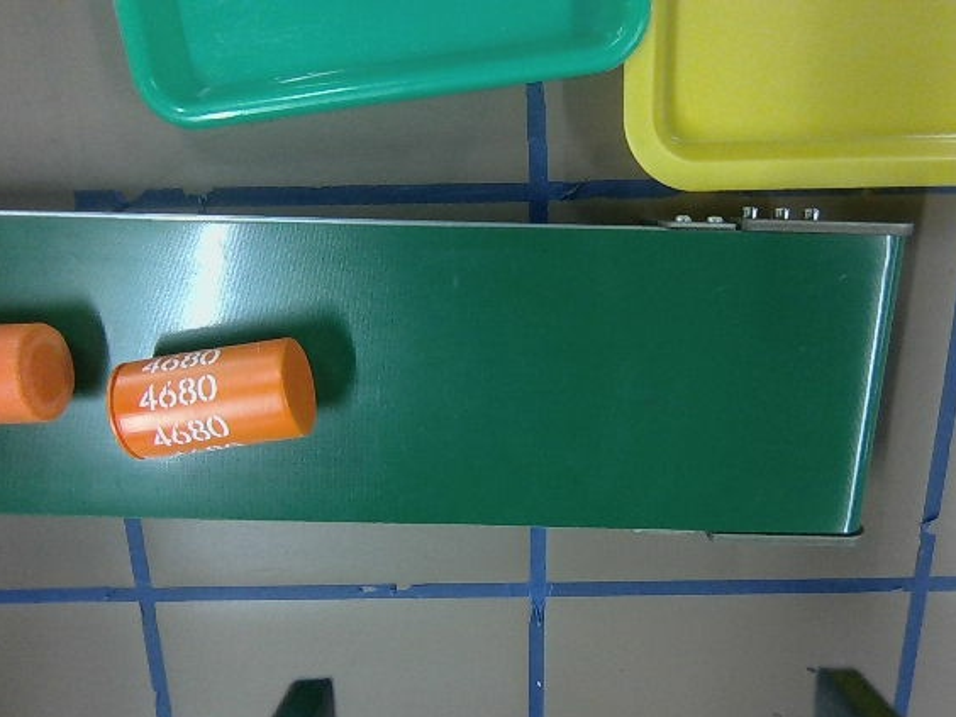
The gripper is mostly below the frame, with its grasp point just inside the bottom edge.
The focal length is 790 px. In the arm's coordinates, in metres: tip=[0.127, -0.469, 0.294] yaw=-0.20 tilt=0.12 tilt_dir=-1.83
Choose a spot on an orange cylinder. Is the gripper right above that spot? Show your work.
Orange cylinder: pixel (212, 399)
Going straight down, the gripper lands at: (539, 420)
Error right in the picture ≈ -0.147 m
Error up in the picture ≈ 0.020 m
Picture right, in the arm's axes = (cos(yaw), sin(yaw)) = (cos(-0.20), sin(-0.20)) = (0.980, -0.199)
Picture up, in the arm's axes = (-sin(yaw), cos(yaw)) = (0.199, 0.980)
Move = error right * picture right + error up * picture up = -0.147 * (0.980, -0.199) + 0.020 * (0.199, 0.980) = (-0.140, 0.049) m
Goal = tip + move = (0.127, -0.469) + (-0.140, 0.049) = (-0.013, -0.420) m
Distance to move = sqrt((-0.140)^2 + 0.049^2) = 0.148 m
Lined up (within 0.02 m)? 0.148 >= 0.02, so no
